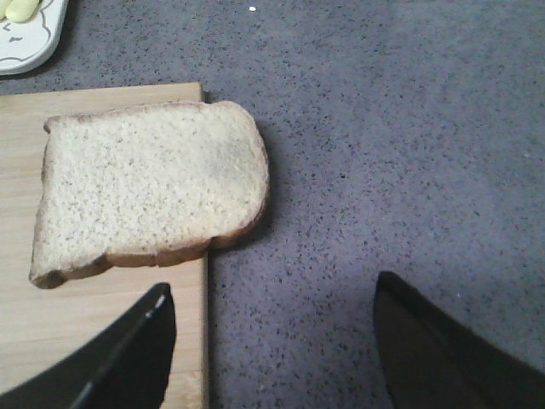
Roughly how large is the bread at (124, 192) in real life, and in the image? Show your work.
True size: about 13.9 cm
Opposite edges: (40, 204), (268, 174)
Size in pixels = sqrt((268 - 40)^2 + (204 - 174)^2) = 230 px
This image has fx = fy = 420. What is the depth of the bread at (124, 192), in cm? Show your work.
Depth = focal length * true size / size in pixels = 420 * 13.9 / 230 = 25.4 cm
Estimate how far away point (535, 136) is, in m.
0.308
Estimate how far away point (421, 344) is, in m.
0.083
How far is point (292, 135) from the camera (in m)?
0.314
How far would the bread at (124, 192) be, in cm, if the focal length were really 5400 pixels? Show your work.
Depth = focal length * true size / size in pixels = 5400 * 13.9 / 230 = 326.3 cm
